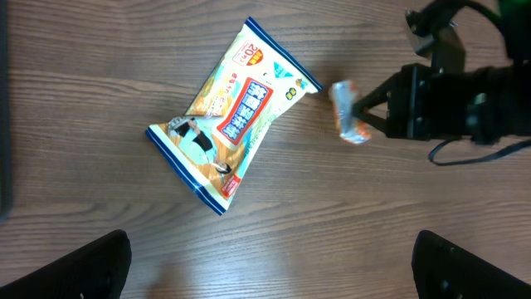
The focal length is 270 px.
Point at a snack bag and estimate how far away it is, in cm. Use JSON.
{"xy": [207, 141], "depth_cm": 32.8}
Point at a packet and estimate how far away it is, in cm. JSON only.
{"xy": [351, 127], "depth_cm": 34.9}
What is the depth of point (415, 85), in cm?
23.1
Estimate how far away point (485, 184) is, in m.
0.501
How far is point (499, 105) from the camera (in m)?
0.200
